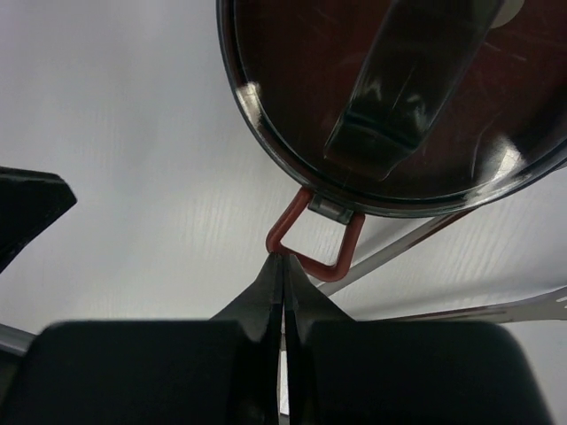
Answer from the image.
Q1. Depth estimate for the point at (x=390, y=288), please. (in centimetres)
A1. 26.4

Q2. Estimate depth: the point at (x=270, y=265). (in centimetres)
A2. 12.7

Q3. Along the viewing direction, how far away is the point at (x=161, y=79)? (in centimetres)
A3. 24.2

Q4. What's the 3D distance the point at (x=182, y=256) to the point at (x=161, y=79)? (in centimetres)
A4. 13.6

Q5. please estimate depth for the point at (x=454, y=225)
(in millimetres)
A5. 242

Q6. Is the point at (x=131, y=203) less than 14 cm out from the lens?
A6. no

